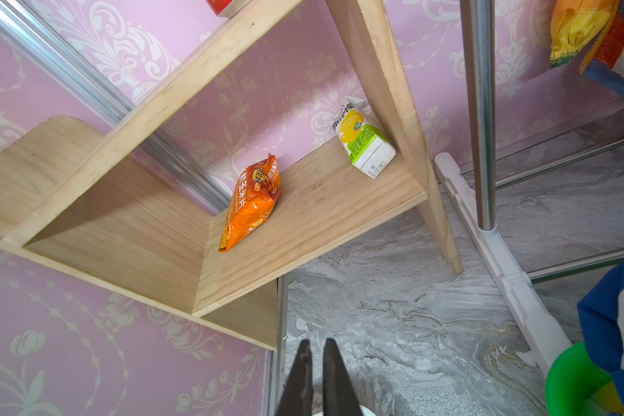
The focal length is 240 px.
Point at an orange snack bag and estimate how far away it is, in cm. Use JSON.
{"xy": [256, 192], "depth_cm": 35.8}
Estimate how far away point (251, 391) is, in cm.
48.4
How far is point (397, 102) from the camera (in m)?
0.199
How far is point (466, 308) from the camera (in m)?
0.376
